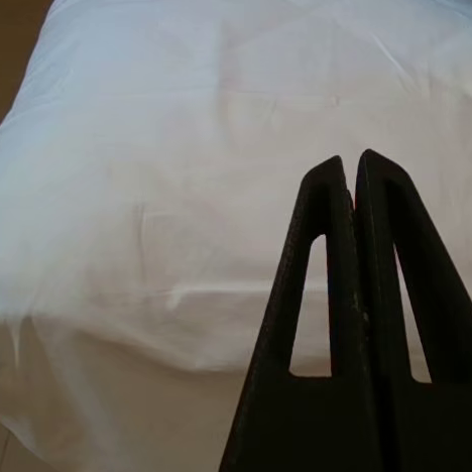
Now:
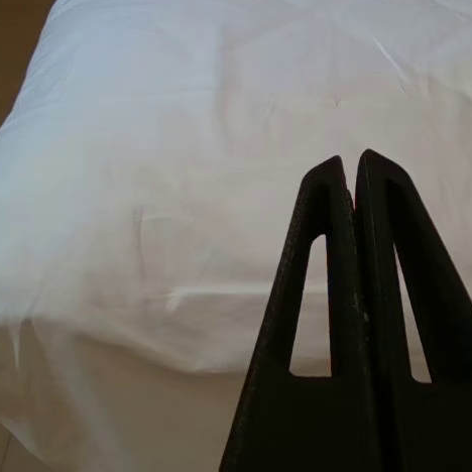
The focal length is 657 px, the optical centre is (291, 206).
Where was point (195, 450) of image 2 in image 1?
[195, 448]
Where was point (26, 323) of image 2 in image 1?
[27, 320]
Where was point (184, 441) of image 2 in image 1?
[184, 439]
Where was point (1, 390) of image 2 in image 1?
[1, 388]
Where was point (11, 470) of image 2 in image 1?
[10, 468]
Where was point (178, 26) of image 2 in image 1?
[178, 24]
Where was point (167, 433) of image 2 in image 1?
[168, 431]
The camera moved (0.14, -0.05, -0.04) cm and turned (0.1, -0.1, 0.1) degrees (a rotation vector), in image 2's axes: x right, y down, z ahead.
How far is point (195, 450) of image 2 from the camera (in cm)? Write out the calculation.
Match in image 1: (195, 448)
Lens distortion: small
Corrected for the turn = (195, 448) rotated by (-0.1, 0.1, -0.1) degrees = (197, 449)
Parallax in x = 197 - 195 = 2 px, too small to triangulate
Depth by eye: about 42.9 cm
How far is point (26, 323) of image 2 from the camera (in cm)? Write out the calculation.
Match in image 1: (27, 320)
Lens distortion: small
Corrected for the turn = (27, 320) rotated by (-0.1, 0.1, -0.1) degrees = (28, 322)
Parallax in x = 28 - 26 = 2 px, too small to triangulate
Depth by eye: about 36.5 cm
